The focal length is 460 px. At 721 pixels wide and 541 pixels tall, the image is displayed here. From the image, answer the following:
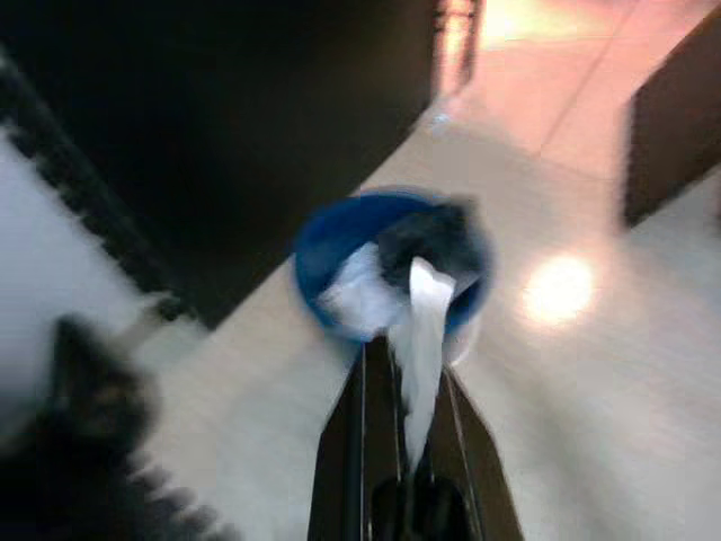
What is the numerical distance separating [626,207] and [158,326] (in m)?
1.05

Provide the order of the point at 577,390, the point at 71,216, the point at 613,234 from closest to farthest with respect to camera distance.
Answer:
the point at 71,216 < the point at 577,390 < the point at 613,234

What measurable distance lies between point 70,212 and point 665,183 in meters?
1.09

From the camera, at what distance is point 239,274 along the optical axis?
2.914ft

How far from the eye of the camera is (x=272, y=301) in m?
0.96

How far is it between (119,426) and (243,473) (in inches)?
8.38

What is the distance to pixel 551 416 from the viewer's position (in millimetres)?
828

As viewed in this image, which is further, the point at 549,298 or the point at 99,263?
the point at 549,298

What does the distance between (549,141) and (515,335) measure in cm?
60.1

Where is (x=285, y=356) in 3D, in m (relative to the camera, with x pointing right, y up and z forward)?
(-0.152, -0.165, 0.895)

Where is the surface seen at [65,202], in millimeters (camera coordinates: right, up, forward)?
(-433, 99, 671)

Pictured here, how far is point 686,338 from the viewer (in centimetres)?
90.8

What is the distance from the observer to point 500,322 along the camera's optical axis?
92.9cm

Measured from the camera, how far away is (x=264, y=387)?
0.86 metres

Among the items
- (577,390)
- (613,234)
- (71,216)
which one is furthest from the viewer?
(613,234)

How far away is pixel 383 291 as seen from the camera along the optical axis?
78.5 cm

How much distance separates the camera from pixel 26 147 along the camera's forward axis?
59.7 cm

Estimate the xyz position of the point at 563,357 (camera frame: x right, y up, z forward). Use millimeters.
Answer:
(381, -167, 888)

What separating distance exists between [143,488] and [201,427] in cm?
12.4

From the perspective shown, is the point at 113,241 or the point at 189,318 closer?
the point at 113,241

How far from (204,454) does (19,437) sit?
1.052 ft

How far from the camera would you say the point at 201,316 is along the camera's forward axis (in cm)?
85.7
